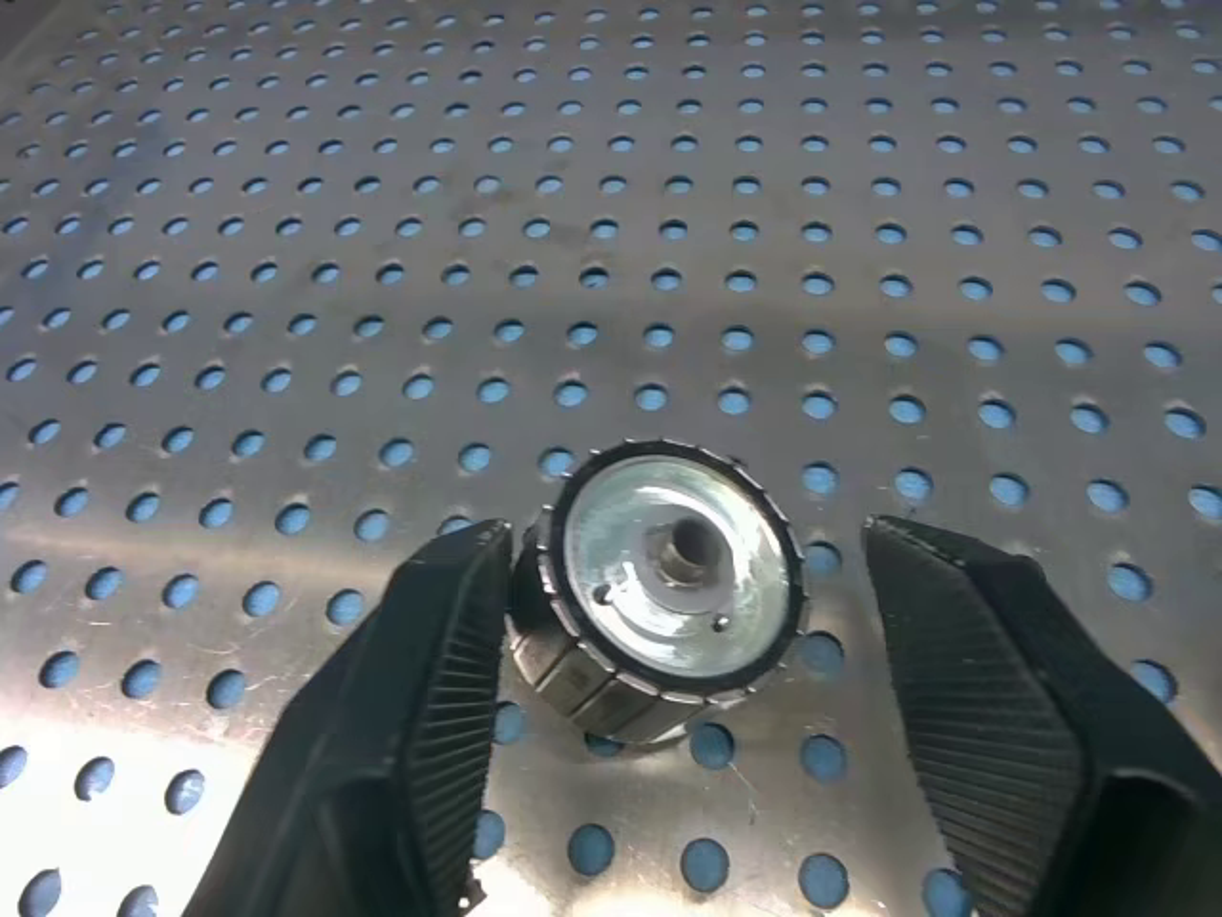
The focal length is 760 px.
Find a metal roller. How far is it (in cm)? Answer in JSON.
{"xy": [659, 597], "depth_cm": 10.1}
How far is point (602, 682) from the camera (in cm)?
9.6
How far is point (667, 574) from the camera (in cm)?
10.2
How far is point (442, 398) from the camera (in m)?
0.17
